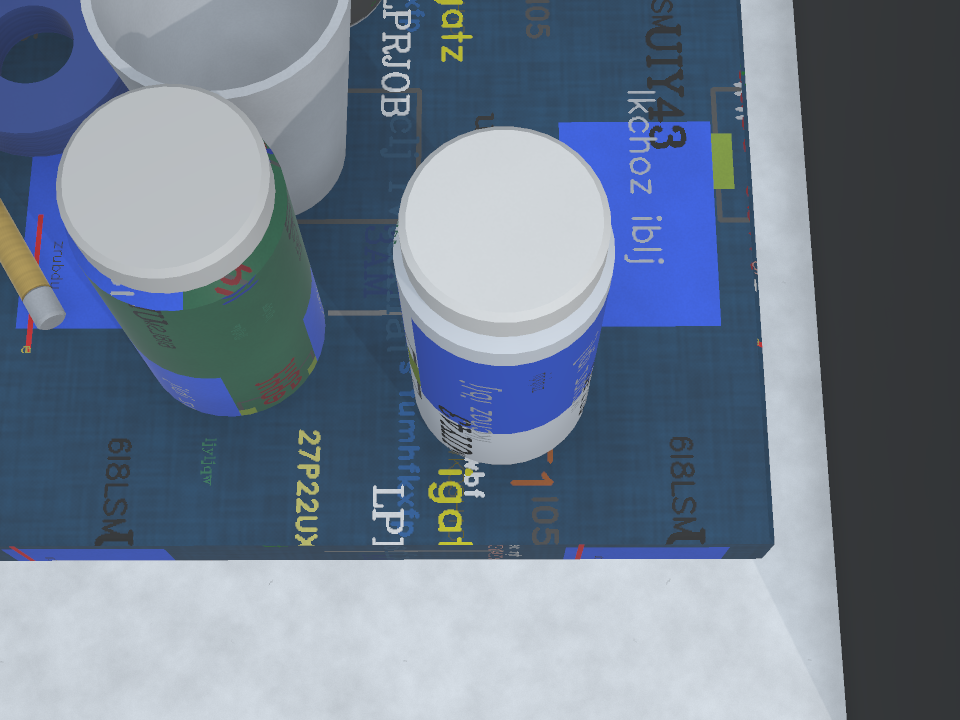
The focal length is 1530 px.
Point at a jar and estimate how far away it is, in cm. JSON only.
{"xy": [193, 246], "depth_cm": 40.8}
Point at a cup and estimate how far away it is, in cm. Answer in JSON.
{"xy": [242, 58], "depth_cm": 54.9}
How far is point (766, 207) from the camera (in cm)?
154.0
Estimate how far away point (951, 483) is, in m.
1.07
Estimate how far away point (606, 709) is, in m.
1.39
